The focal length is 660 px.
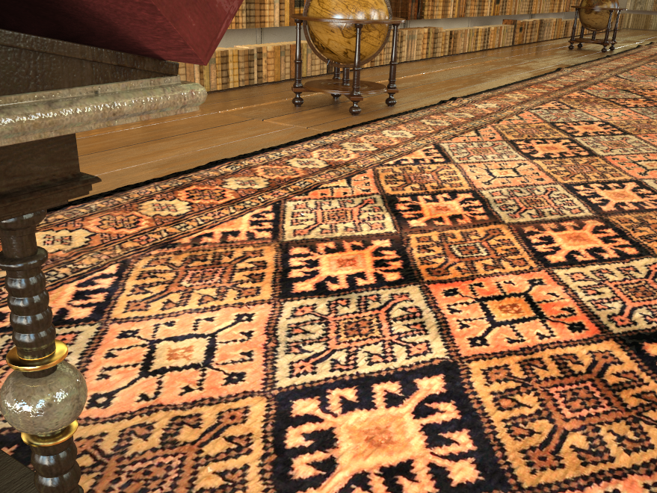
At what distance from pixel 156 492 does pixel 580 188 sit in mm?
3903

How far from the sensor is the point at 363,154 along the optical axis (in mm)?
5502

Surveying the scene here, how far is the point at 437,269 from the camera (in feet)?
11.0

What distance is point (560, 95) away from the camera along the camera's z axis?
29.3 feet

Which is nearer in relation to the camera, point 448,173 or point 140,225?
point 140,225

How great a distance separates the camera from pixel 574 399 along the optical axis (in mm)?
2307

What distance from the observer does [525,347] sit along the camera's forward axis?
103 inches

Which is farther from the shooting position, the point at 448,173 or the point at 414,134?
the point at 414,134

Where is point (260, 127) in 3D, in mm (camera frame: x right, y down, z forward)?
(-667, -1170, 6554)

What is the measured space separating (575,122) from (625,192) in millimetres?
2667

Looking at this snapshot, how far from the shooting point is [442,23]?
1506cm

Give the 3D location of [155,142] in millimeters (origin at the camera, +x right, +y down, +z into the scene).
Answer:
(-1489, -899, 5783)

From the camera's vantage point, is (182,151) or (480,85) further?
(480,85)

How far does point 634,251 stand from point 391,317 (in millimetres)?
1664

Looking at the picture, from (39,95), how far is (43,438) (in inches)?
27.6

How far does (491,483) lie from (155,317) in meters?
1.55

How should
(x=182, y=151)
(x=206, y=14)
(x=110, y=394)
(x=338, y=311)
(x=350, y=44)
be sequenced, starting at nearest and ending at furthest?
1. (x=206, y=14)
2. (x=110, y=394)
3. (x=338, y=311)
4. (x=182, y=151)
5. (x=350, y=44)

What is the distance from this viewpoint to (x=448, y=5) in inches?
546

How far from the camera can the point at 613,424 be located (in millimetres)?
2175

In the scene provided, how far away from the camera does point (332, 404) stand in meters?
2.25

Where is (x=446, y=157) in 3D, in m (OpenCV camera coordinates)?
(0.98, -0.74, 5.51)

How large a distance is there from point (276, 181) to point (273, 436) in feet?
9.35

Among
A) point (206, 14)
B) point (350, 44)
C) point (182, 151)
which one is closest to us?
point (206, 14)
